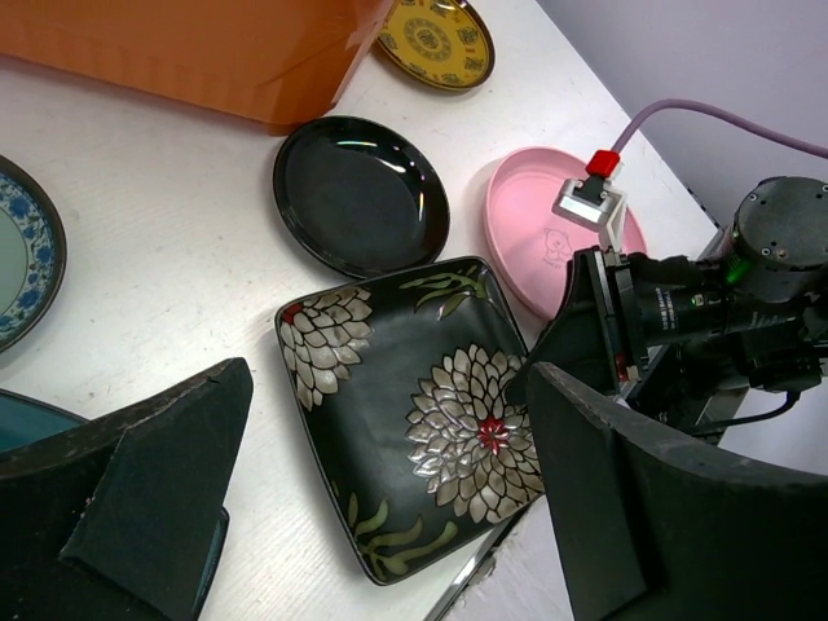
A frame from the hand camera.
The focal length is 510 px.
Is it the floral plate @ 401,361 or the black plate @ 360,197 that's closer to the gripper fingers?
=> That's the floral plate.
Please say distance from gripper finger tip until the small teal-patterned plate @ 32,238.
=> Approximately 27 cm.
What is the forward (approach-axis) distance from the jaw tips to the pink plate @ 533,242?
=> About 29 cm along the axis.
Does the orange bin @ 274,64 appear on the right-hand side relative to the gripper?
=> No
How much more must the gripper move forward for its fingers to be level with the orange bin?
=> 25 cm.
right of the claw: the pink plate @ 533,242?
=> Yes
